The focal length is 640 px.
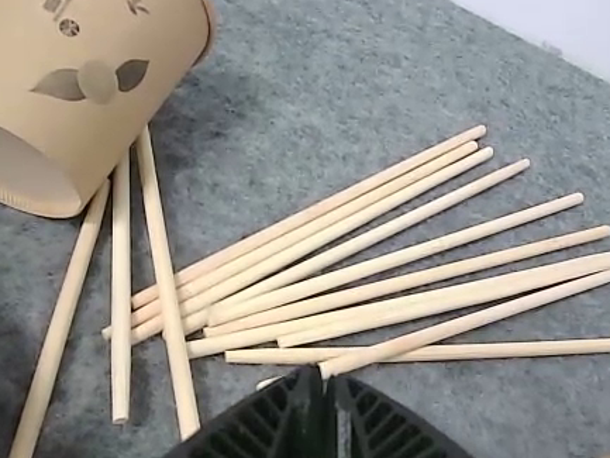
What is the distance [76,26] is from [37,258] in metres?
0.07

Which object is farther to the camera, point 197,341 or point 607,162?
point 607,162

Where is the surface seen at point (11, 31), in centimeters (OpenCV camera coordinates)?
(-8.3, -5.6, 19.3)

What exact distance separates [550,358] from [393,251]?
0.226 feet

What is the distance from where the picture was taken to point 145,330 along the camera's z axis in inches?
7.83

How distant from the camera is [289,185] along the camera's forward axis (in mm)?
251

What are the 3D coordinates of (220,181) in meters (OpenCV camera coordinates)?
(-0.032, -0.018, 0.246)

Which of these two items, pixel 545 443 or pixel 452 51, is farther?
pixel 452 51

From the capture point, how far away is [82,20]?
0.20 meters

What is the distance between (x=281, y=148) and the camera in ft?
0.86

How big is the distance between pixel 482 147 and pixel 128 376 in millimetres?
184

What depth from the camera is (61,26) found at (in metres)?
0.20

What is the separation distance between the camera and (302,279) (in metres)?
0.22

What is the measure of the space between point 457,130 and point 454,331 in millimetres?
111

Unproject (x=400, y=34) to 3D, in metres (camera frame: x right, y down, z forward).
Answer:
(0.049, -0.100, 0.331)

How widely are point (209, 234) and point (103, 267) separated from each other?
36mm

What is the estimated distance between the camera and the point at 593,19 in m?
0.37

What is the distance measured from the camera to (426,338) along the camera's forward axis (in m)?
0.21

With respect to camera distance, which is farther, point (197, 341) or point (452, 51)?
point (452, 51)

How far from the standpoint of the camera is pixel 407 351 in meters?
0.21

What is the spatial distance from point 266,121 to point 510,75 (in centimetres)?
14.0
